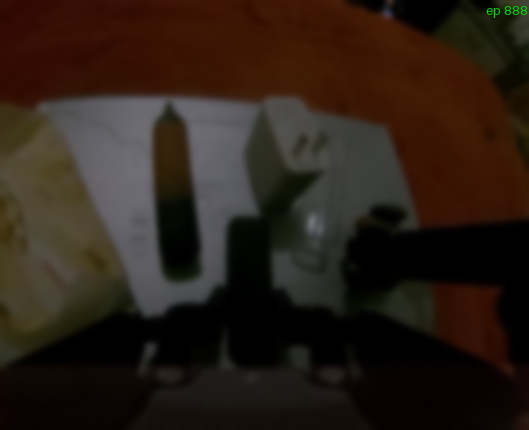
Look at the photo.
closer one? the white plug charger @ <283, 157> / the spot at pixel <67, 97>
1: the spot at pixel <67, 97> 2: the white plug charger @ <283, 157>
2
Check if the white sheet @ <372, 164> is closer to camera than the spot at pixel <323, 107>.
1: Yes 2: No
1
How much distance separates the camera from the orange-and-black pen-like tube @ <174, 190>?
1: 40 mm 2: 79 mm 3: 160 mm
3
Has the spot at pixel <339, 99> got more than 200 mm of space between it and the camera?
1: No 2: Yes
2
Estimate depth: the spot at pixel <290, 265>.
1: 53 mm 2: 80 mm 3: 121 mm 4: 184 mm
4
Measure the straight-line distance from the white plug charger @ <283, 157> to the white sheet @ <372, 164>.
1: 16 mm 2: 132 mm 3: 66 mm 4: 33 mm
2
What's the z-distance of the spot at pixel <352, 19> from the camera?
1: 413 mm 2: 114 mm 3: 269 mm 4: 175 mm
1
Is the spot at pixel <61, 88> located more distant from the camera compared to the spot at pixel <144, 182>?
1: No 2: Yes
2
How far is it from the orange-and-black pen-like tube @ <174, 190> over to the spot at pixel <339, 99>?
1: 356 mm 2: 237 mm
2
